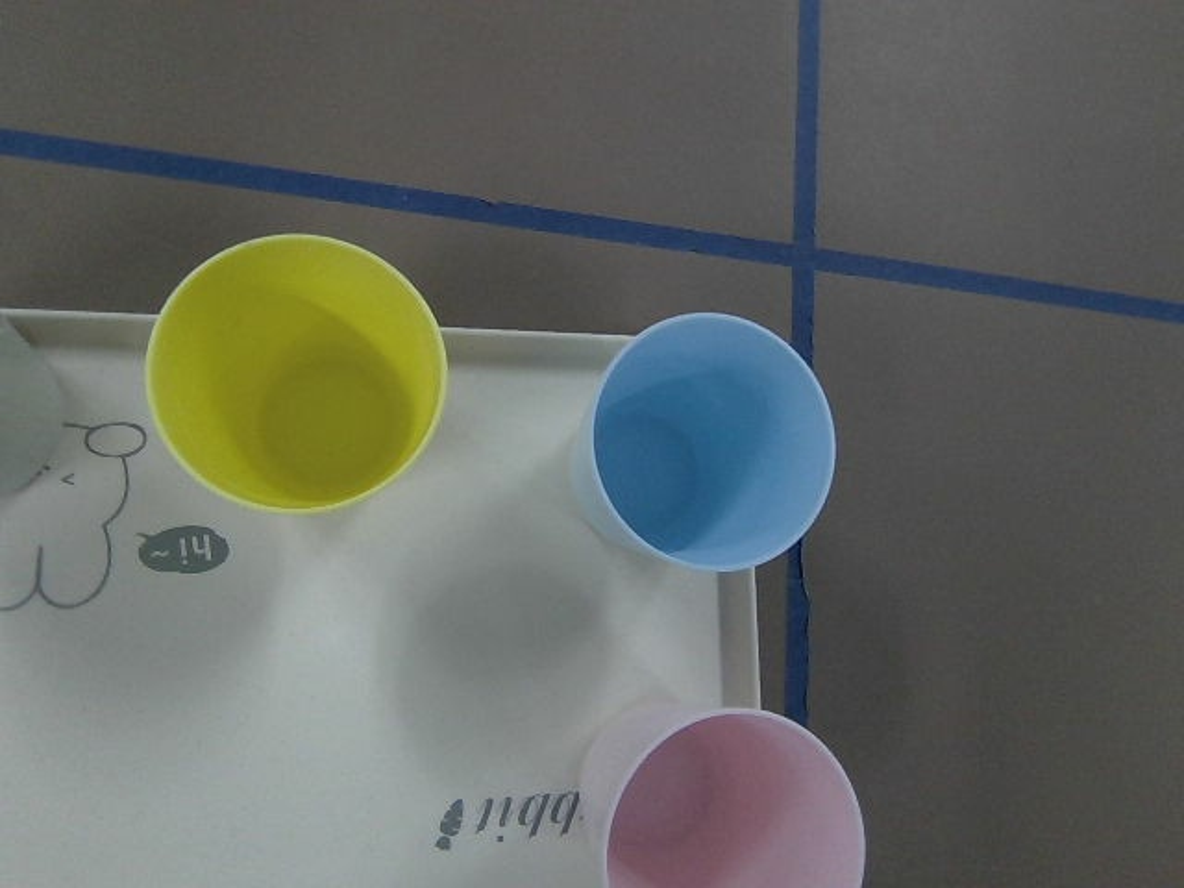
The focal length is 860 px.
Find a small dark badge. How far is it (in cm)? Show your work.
Pixel: (184, 550)
Opposite edges: (185, 526), (185, 574)
Span in the image = 574 − 526 = 48 px
Real span ≈ 1.6 cm
Distance from the camera = focal length × real span ÷ span in the image = 860 × 1.6 ÷ 48 = 28.7 cm
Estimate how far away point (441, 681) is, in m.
0.30
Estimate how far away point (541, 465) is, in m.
0.32
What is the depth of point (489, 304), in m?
0.33
